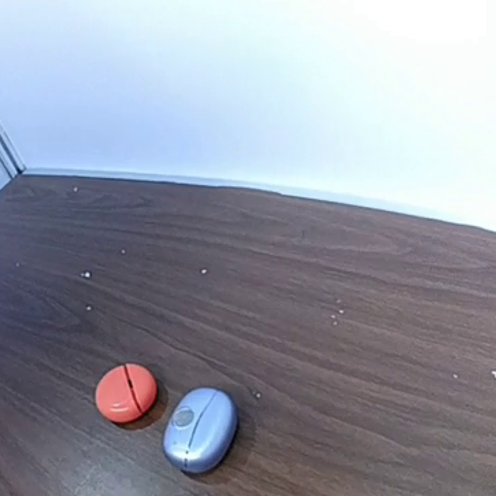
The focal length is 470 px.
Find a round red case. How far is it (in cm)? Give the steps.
Pixel: (126, 392)
Opposite edges: (103, 415), (148, 370)
Apparent size = sqrt((148 - 103)**2 + (415 - 370)**2) = 64 px
True size ~ 5.1 cm
Distance = focal length * true size / apparent size = 470 * 5.1 / 64 = 37.5 cm
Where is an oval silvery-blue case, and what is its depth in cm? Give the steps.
Pixel: (200, 428)
Opposite edges: (180, 471), (220, 391)
Apparent size = sqrt((220 - 180)**2 + (471 - 391)**2) = 89 px
True size ~ 6.3 cm
Distance = focal length * true size / apparent size = 470 * 6.3 / 89 = 33.3 cm
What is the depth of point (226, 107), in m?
0.49
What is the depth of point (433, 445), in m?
0.28
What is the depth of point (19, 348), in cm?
46.3
